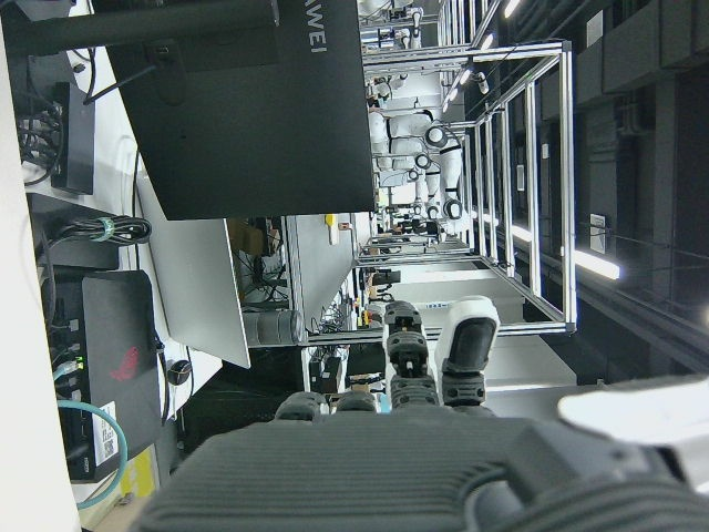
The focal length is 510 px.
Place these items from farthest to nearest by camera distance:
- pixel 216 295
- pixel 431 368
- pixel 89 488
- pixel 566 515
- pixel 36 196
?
pixel 216 295
pixel 89 488
pixel 36 196
pixel 431 368
pixel 566 515

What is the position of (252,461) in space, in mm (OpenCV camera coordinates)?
(-18, 33, 89)

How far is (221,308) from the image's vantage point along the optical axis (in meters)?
0.856

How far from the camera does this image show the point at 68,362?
62.8cm

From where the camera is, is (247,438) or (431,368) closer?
(247,438)

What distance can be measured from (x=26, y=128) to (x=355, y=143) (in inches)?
15.65

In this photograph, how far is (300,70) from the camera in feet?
1.996

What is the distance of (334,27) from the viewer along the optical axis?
57.6cm

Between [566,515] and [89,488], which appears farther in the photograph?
[89,488]

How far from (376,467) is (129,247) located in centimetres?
83.8

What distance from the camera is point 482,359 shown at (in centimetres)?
19.6

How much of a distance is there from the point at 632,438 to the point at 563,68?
211.3cm

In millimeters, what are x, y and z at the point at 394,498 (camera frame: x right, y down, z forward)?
(6, 34, 76)

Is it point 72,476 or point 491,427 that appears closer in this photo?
point 491,427

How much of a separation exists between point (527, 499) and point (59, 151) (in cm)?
73.6

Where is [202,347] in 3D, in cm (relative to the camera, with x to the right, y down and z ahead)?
(-27.9, 14.1, 93.2)

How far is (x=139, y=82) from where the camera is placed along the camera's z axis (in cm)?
66.9

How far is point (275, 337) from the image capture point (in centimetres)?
131.1

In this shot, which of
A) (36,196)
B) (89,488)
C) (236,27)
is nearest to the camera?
(236,27)

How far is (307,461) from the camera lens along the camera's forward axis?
0.288 feet

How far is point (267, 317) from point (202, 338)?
410mm

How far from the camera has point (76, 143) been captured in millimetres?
683

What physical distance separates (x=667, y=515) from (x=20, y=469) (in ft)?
1.861
